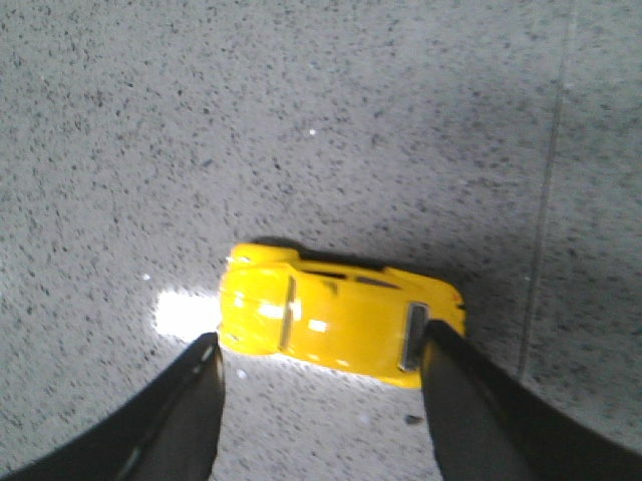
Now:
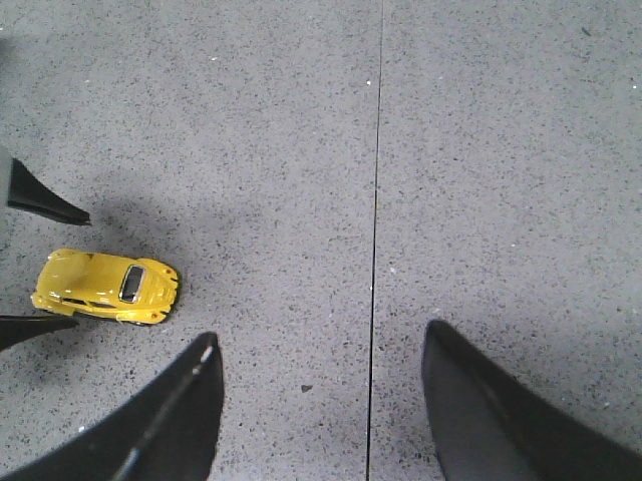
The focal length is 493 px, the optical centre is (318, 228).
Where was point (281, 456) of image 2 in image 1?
out of view
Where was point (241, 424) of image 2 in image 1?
[311, 451]
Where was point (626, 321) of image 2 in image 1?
out of view
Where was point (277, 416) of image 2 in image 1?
[364, 449]
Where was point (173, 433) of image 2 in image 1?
on the gripper
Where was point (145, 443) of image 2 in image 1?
on the gripper
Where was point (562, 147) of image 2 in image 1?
out of view
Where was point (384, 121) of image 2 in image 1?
out of view
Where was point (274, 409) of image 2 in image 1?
[360, 439]
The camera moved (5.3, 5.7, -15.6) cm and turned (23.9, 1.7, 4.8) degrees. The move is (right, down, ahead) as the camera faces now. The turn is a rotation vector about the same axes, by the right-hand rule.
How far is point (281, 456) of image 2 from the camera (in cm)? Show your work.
Match in image 1: out of view, so can't triangulate
Depth by eye ≈ 31.0 cm
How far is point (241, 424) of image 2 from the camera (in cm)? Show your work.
Match in image 1: (311, 451)
Lens distortion: small
Without the rotation = (311, 451) rotated by (-23.9, -1.7, -4.8) degrees = (327, 780)
Disparity in y = 780 - 424 = 356 px
Pixels from centre = 780 - 228 = 552 px
Depth = (focal length × move down - pixels from centre × move ahead) / disparity = (493 × 5.7 - 552 × (-15.6)) / 356 = (2810.1 - (-8611.2)) / 356 = 11421.3 / 356 = 32.1 cm
